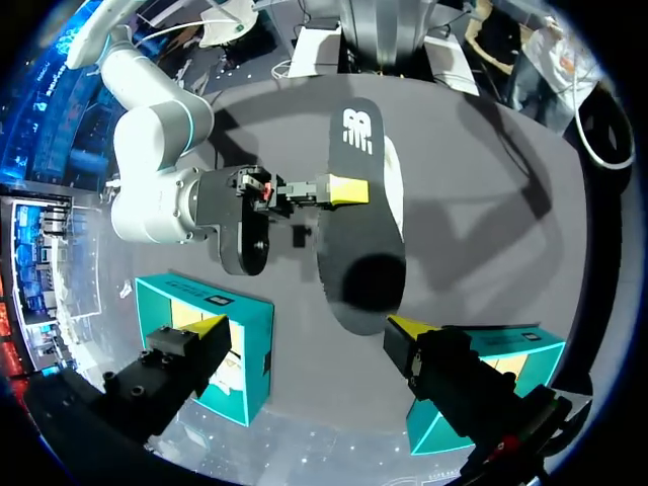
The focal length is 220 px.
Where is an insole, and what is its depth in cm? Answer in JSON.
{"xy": [360, 248], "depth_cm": 20.3}
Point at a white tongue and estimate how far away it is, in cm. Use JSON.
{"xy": [392, 166], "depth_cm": 33.6}
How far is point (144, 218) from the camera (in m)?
0.21
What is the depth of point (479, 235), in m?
0.38
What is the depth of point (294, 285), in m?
0.47
